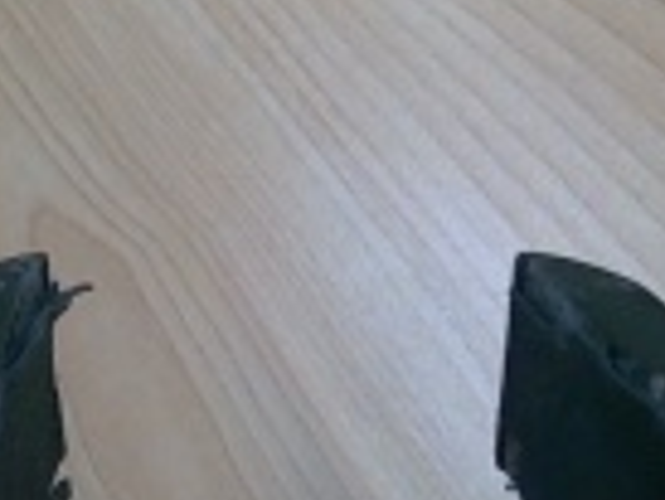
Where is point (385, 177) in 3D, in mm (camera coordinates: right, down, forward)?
(10, -14, 207)

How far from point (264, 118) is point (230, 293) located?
4.1 centimetres

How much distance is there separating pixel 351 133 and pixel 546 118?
0.121 feet

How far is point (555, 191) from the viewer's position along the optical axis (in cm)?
20.1

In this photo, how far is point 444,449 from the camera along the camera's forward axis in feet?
0.58

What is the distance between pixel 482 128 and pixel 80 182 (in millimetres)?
82

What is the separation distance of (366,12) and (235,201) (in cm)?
5.4

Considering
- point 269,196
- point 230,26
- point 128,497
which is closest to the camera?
point 128,497

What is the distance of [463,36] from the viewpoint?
0.22 meters

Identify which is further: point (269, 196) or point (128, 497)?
point (269, 196)

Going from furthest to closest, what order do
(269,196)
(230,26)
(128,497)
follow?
1. (230,26)
2. (269,196)
3. (128,497)

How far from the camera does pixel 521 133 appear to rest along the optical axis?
0.21 meters

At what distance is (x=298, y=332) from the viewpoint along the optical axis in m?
0.19

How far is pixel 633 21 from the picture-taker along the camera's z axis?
0.22m

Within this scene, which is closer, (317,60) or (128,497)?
(128,497)

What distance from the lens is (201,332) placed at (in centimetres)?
19.4

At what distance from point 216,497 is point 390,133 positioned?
0.08 metres

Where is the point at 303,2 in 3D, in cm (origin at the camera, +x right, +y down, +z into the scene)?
(-0.7, -5.4, 23.4)

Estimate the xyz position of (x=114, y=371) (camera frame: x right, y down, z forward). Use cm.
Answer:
(-4.1, 2.2, 19.1)

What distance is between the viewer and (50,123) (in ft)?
0.74

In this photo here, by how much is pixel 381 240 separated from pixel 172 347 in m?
0.04

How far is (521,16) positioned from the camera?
0.22m
